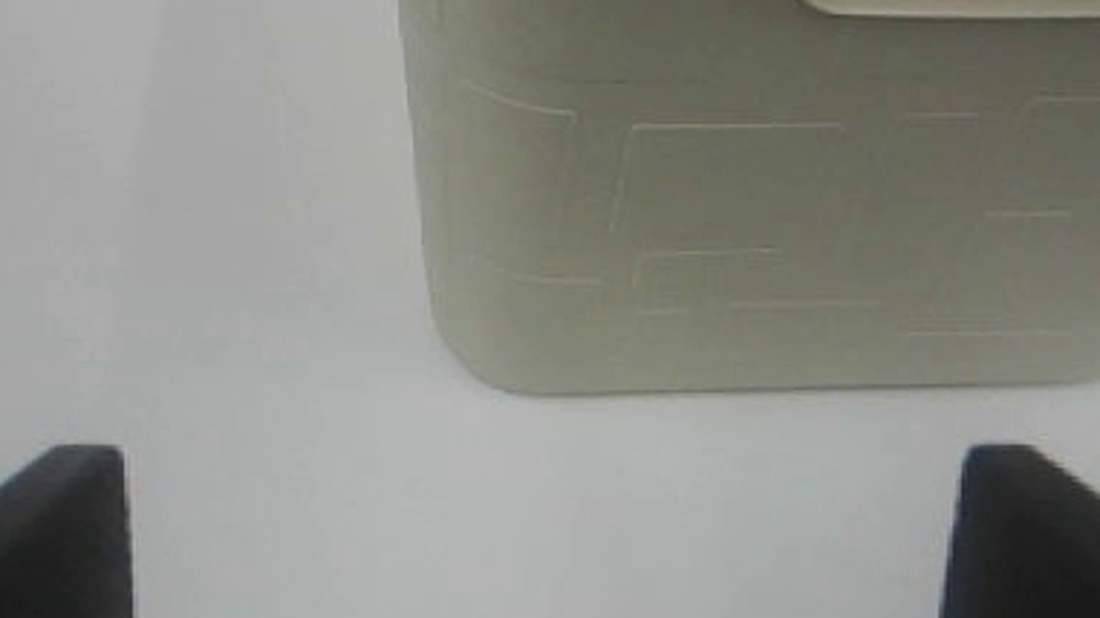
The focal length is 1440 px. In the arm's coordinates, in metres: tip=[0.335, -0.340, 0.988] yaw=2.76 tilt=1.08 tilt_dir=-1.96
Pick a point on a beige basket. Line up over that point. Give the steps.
Beige basket: at (856, 194)
Where the gripper would land: below the image
Error right in the image ~ 0.075 m
Error up in the image ~ 0.148 m
Image right, in the arm's axes = (cos(yaw), sin(yaw)) = (cos(2.76), sin(2.76)) = (-0.928, 0.372)
Image up, in the arm's axes = (-sin(yaw), cos(yaw)) = (-0.372, -0.928)
Move = error right * image right + error up * image up = 0.075 * (-0.928, 0.372) + 0.148 * (-0.372, -0.928) = (-0.125, -0.109) m
Goal = tip + move = (0.335, -0.340) + (-0.125, -0.109) = (0.210, -0.449) m
Distance to move = sqrt((-0.125)**2 + (-0.109)**2) = 0.166 m
Lined up already (within 0.02 m)? 0.166 >= 0.02, so no
